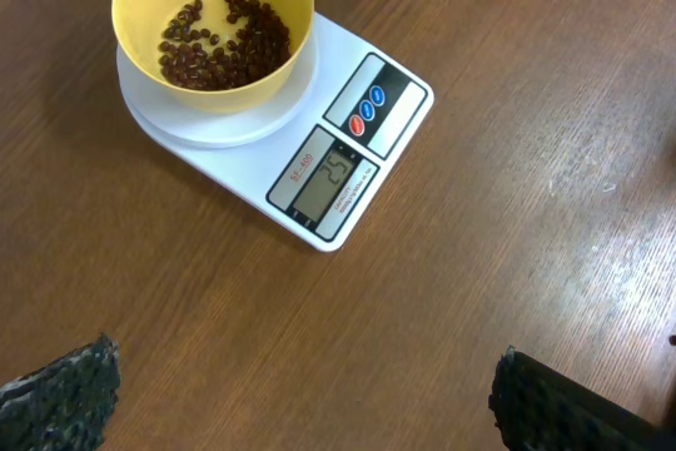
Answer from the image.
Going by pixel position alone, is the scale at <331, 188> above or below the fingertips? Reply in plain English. In the image, the scale at <331, 188> is above the fingertips.
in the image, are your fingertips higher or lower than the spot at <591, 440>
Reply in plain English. In the image, the fingertips appear higher than the spot at <591, 440>.
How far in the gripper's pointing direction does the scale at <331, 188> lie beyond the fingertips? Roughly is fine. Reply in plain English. The approach depth from the fingertips to the scale at <331, 188> is about 8 inches.
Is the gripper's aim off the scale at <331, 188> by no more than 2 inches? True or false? true
